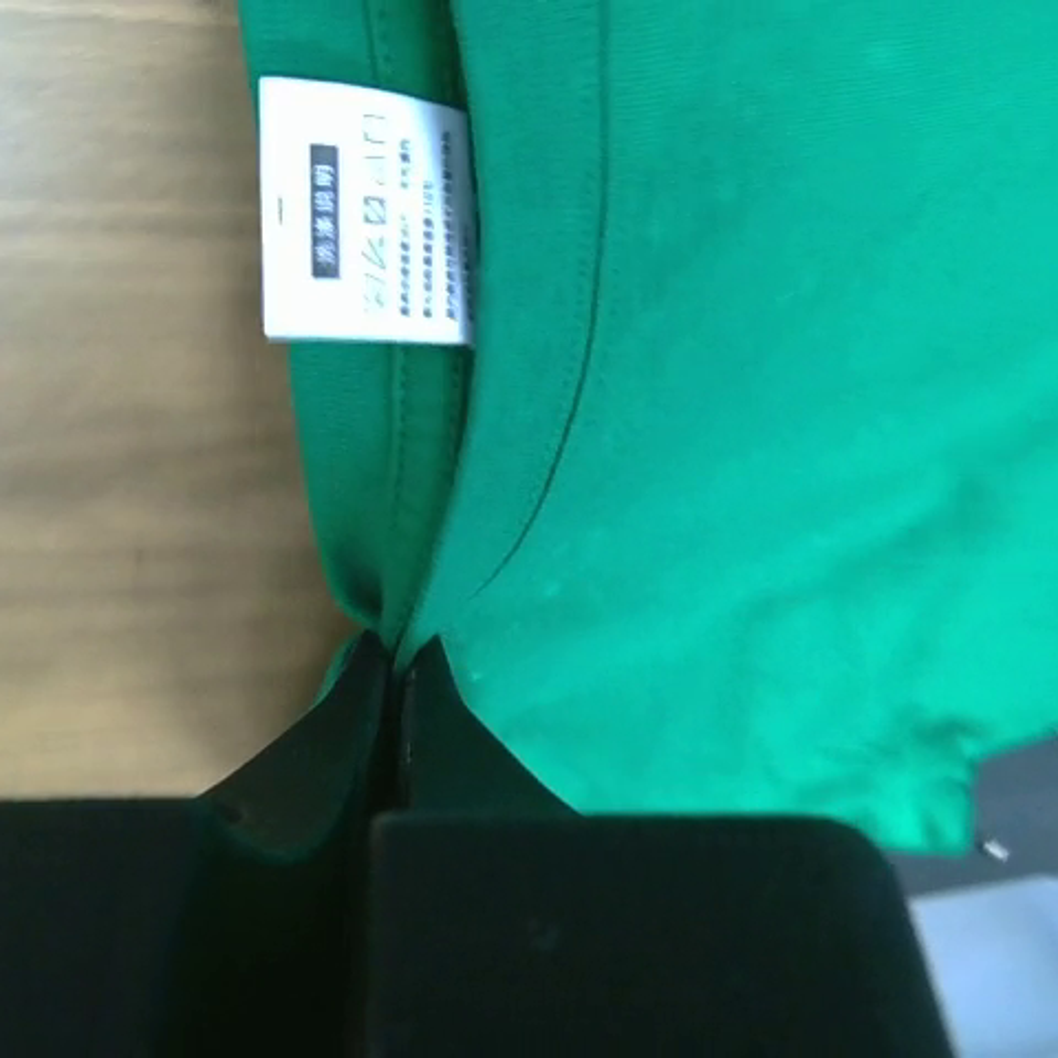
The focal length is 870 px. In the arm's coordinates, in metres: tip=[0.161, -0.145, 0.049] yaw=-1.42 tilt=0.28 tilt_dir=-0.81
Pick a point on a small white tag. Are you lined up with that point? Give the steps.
Small white tag: at (366, 166)
Going straight down, the gripper lands at: (381, 574)
Error right in the image ≈ 0.003 m
Error up in the image ≈ 0.072 m
Image right, in the arm's axes = (cos(yaw), sin(yaw)) = (cos(-1.42), sin(-1.42)) = (0.150, -0.989)
Image up, in the arm's axes = (-sin(yaw), cos(yaw)) = (0.989, 0.150)
Move = error right × image right + error up × image up = 0.003 × (0.150, -0.989) + 0.072 × (0.989, 0.150) = (0.072, 0.008) m
Target = tip + move = (0.161, -0.145) + (0.072, 0.008) = (0.233, -0.137) m
Distance to move = √(0.072² + 0.008²) = 0.072 m
Lined up (within 0.02 m)? 0.072 ≥ 0.02, so no
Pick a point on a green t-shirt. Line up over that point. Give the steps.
Green t-shirt: at (757, 519)
Going straight down, the gripper lands at: (381, 574)
Error right in the image ≈ 0.086 m
Error up in the image ≈ -0.011 m, ignoring height (the point only appears above the landing spot because of the viewpoint)
Image right, in the arm's axes = (cos(yaw), sin(yaw)) = (cos(-1.42), sin(-1.42)) = (0.150, -0.989)
Image up, in the arm's axes = (-sin(yaw), cos(yaw)) = (0.989, 0.150)
Move = error right × image right + error up × image up = 0.086 × (0.150, -0.989) + (-0.011) × (0.989, 0.150) = (0.002, -0.087) m
Target = tip + move = (0.161, -0.145) + (0.002, -0.087) = (0.163, -0.232) m
Distance to move = √(0.002² + (-0.087)²) = 0.087 m
Lined up before the move (within 0.02 m)? 0.087 ≥ 0.02, so no
